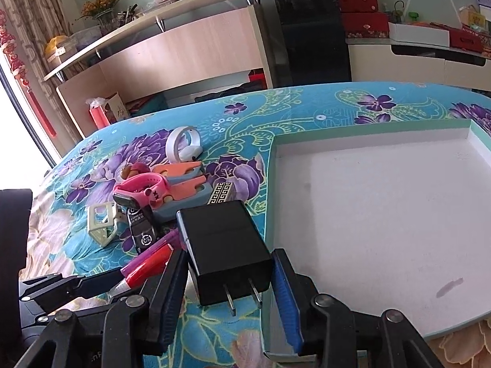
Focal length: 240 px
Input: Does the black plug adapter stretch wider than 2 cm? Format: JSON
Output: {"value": true}
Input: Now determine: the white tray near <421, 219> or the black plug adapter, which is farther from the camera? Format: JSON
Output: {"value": "white tray"}
